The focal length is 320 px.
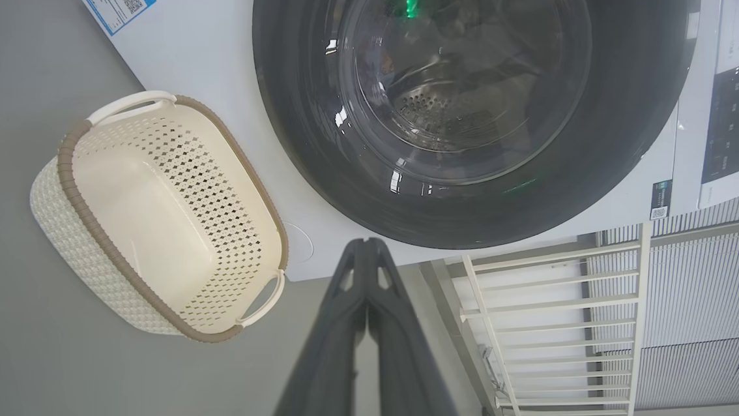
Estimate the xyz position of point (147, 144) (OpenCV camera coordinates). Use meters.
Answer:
(-0.320, -0.091, 0.447)

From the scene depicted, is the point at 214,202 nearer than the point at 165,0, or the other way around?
the point at 165,0

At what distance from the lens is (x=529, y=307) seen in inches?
59.95

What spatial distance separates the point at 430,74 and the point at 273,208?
306 millimetres

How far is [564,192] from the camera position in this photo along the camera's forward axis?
389 millimetres

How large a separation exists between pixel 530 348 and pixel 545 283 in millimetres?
454

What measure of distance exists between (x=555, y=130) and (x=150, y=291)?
0.468m

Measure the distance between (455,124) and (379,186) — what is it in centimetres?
13.5

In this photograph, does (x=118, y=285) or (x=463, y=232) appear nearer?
(x=118, y=285)

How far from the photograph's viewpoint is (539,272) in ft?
4.658

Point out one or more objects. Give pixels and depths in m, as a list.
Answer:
- washing machine door (610, 158): 0.351 m

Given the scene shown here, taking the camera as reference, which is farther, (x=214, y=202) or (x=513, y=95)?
(x=214, y=202)

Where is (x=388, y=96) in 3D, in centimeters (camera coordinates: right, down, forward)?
(2.6, -15.5, 43.0)

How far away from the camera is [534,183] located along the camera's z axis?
0.402 m

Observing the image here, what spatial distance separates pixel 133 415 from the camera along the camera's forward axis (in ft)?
1.230

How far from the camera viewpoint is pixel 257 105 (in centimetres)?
44.2

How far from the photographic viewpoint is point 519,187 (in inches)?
16.11

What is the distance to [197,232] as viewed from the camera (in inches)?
20.40
